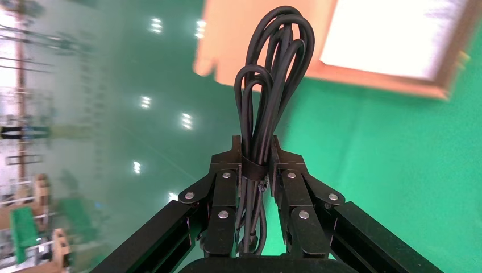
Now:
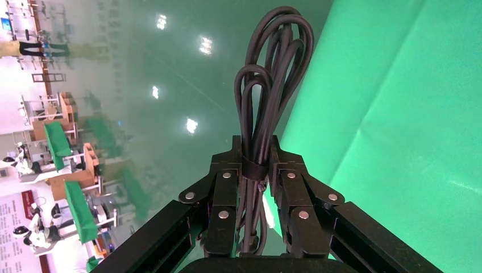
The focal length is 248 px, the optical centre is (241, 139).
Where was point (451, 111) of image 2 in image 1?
[396, 202]
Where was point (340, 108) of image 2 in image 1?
hidden
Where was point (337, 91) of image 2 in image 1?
hidden
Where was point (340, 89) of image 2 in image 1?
hidden
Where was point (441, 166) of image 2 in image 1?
hidden
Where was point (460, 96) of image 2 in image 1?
[400, 189]
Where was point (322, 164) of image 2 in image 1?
hidden
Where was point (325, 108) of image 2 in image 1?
hidden
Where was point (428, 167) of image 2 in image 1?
hidden
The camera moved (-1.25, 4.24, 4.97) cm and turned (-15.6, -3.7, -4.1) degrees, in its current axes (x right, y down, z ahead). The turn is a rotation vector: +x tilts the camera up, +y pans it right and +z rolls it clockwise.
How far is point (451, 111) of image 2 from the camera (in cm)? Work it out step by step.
In image 1: (396, 202)
Lens distortion: small
With the camera's turn undone = (396, 202) rotated by (15.6, 3.7, 4.1) degrees = (410, 146)
Shift in x = 410 - 451 = -41 px
Pixels from centre = 410 - 241 = 169 px
Depth = (focal length × move right - pixels from centre × move ahead) / shift = (248 × (-1.25) - 169 × 4.97) / (-41) = (-310 - 839.93) / (-41) = -1149.93 / (-41) = 28.0 cm
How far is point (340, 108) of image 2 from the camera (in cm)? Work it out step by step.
In image 1: hidden, so can't triangulate
Estimated depth ≈ 37.3 cm
